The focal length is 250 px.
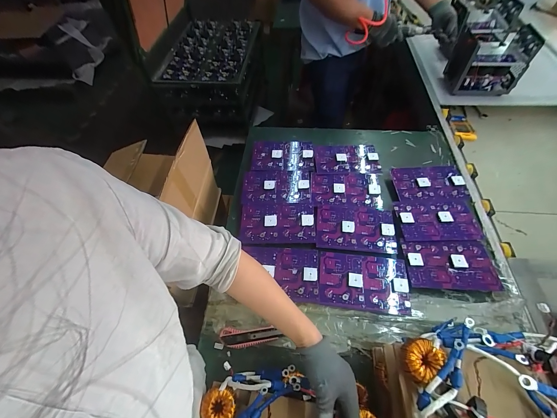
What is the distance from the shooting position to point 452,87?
979mm

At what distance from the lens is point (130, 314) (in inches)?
9.83

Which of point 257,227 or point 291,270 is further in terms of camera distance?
point 257,227

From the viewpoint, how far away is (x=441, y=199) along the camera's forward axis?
689 mm

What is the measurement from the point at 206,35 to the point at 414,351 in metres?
2.027

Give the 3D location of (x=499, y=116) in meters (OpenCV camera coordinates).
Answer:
(0.906, -0.378, 1.010)

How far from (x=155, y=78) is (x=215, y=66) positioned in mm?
366

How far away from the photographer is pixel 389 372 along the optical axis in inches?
16.54

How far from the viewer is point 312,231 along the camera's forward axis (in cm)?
64.9

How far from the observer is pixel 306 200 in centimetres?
69.9

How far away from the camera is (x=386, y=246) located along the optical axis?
61.5 centimetres

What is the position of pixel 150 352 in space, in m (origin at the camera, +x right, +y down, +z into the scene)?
(-0.136, 0.152, 0.262)

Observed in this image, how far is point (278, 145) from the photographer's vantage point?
826 millimetres

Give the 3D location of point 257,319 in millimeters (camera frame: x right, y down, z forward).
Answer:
(-47, 251, 559)

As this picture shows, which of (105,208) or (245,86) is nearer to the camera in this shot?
(105,208)

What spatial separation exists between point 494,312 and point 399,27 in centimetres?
98.1

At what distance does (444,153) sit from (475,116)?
1.206 feet

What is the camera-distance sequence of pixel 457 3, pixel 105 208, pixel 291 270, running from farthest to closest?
pixel 457 3 > pixel 291 270 > pixel 105 208

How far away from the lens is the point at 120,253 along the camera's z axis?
9.64 inches

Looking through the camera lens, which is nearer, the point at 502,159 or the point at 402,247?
the point at 402,247

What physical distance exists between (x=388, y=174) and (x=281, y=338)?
568 mm

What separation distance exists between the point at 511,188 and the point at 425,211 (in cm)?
46.6

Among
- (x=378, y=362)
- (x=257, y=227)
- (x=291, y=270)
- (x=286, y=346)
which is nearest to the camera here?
(x=378, y=362)
